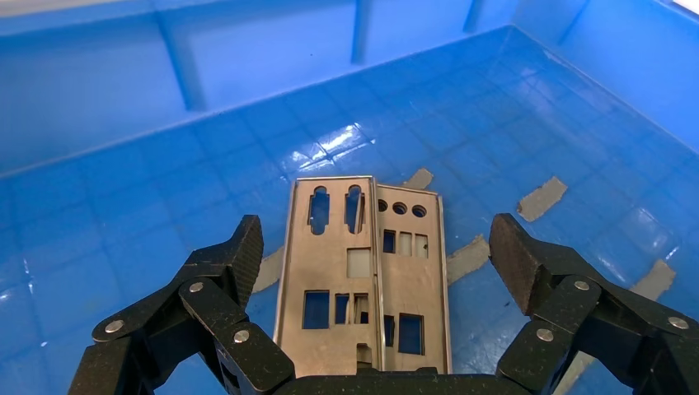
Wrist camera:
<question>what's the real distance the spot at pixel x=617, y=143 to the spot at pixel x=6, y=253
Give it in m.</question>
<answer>About 0.600m.</answer>
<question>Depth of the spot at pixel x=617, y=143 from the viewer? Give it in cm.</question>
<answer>About 41.5cm.</answer>
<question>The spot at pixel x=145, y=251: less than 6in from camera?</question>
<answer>No.</answer>
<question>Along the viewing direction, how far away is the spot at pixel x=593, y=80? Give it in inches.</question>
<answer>About 19.2in.</answer>
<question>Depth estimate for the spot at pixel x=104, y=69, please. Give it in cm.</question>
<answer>About 28.5cm.</answer>
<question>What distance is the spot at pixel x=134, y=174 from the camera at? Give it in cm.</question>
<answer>About 32.1cm.</answer>
